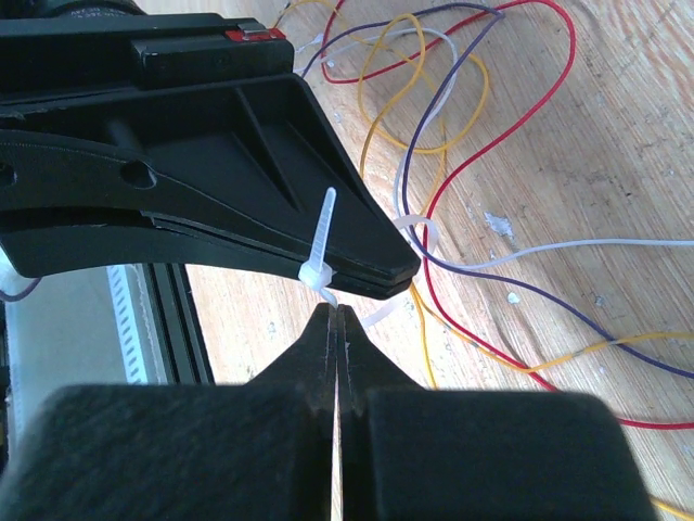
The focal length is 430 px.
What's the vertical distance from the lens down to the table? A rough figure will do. 8 inches.
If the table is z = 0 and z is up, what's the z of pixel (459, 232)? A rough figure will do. 0 inches.
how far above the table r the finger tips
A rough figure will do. 3 inches.
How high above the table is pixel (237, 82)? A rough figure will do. 5 inches.
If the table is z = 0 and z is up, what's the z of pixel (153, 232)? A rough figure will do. 5 inches.
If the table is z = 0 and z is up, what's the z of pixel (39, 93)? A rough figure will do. 7 inches.
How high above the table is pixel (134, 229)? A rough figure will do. 6 inches.
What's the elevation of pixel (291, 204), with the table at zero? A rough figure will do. 4 inches.
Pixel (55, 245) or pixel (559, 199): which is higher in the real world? Pixel (55, 245).
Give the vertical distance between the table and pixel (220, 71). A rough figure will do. 5 inches.
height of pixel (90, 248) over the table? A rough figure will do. 6 inches.
